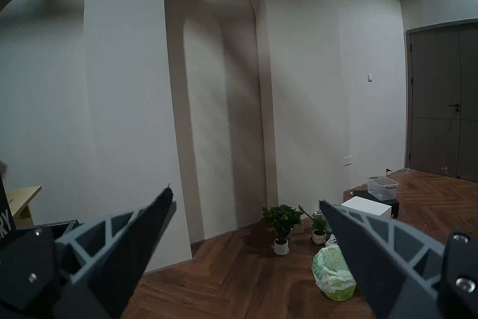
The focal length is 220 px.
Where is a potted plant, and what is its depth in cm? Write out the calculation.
Position in the image: (283, 216)
Edge pixels: (281, 205), (287, 252)
Size in the image = √((287 - 281)² + (252 - 205)²) = 47 px
True size ≈ 35.9 cm
Distance = focal length × true size / size in the image = 220 × 35.9 / 47 = 168.0 cm
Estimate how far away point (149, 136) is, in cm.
138.0
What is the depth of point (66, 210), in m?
1.32
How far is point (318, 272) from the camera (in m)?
1.14
